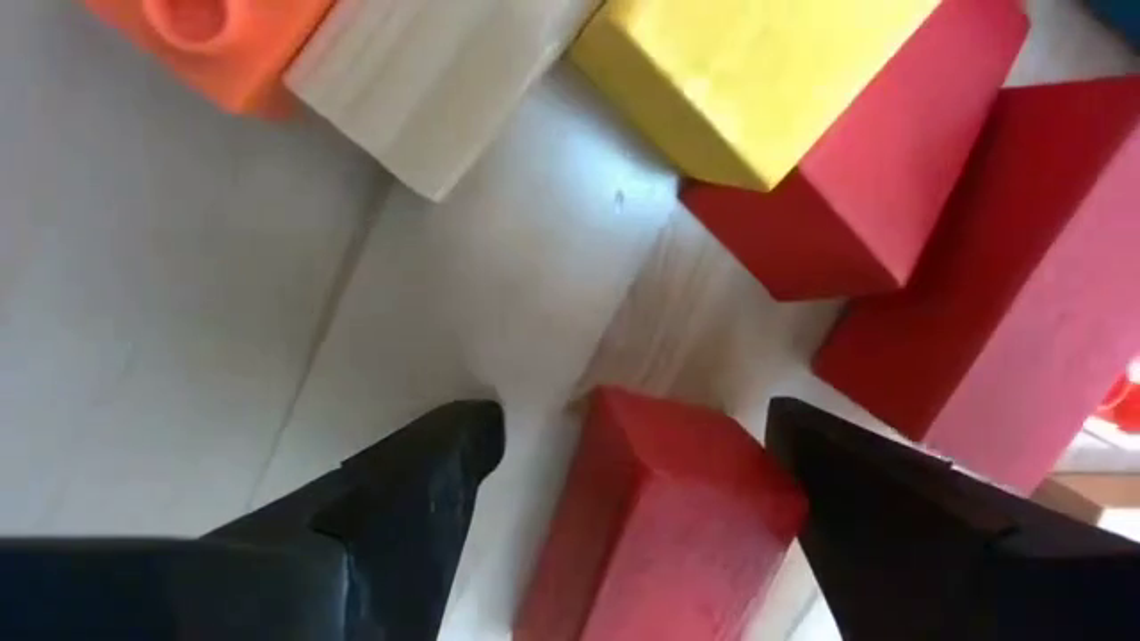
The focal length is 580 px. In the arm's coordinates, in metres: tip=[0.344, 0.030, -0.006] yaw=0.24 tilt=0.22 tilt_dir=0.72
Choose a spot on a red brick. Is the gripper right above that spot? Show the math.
Red brick: pixel (663, 517)
Going straight down, the gripper lands at: (632, 423)
Error right in the image ≈ -0.004 m
Error up in the image ≈ -0.001 m
Image right, in the arm's axes = (cos(yaw), sin(yaw)) = (cos(0.24), sin(0.24)) = (0.971, 0.238)
Image up, in the arm's axes = (-sin(yaw), cos(yaw)) = (-0.238, 0.971)
Move = error right · image right + error up · image up = -0.004 · (0.971, 0.238) + (-0.001) · (-0.238, 0.971) = (-0.004, -0.002) m
Goal = tip + move = (0.344, 0.030) + (-0.004, -0.002) = (0.340, 0.028) m
Length of the move = √((-0.004)² + (-0.002)²) = 0.004 m
Lined up (within 0.02 m)? 0.004 < 0.02, so yes
